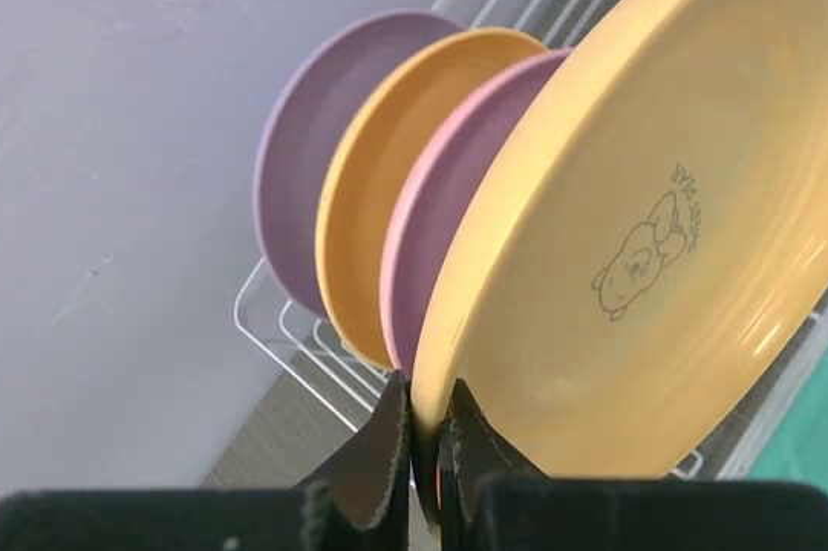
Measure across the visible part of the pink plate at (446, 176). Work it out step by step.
Physical span ≈ 12.7 cm
Opposite edges: (383, 329), (510, 68)
Apparent span = √((510 − 383)² + (329 − 68)²) = 290 px
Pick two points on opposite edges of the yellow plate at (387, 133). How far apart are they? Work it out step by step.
Physical span ≈ 16.1 cm
Opposite edges: (332, 320), (474, 29)
Apparent span = √((474 − 332)² + (320 − 29)²) = 324 px
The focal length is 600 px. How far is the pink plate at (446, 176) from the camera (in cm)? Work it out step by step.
Distance = focal length × physical span / apparent span = 600 × 12.7 / 290 = 26.3 cm
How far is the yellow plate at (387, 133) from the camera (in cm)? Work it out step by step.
Distance = focal length × physical span / apparent span = 600 × 16.1 / 324 = 29.8 cm
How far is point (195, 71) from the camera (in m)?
0.37
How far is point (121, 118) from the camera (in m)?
0.36
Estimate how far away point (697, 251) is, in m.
0.20
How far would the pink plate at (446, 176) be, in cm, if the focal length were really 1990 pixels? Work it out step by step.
Distance = focal length × physical span / apparent span = 1990 × 12.7 / 290 = 87.1 cm
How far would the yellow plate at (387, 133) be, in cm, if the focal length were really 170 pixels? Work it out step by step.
Distance = focal length × physical span / apparent span = 170 × 16.1 / 324 = 8.4 cm
